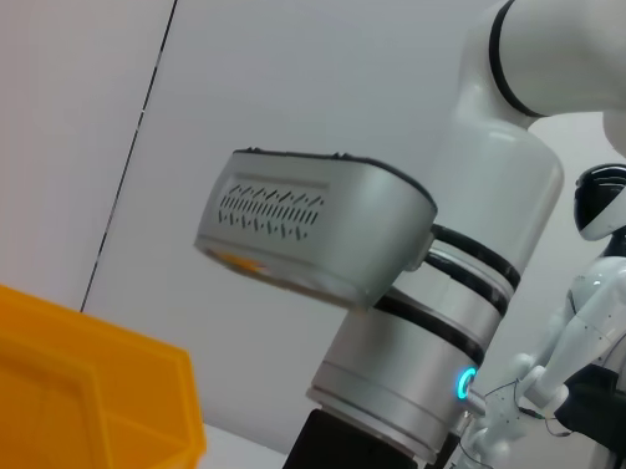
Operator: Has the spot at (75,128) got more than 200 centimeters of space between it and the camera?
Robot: No
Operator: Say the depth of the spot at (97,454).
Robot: The spot at (97,454) sits about 40.4 centimeters away.
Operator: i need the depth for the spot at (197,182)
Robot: 87.0 centimeters, roughly.
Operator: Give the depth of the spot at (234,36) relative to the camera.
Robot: It's 86.8 centimeters away.
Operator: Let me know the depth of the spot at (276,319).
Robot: Maybe 84.6 centimeters.
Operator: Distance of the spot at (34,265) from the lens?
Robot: Depth: 75.9 centimeters.
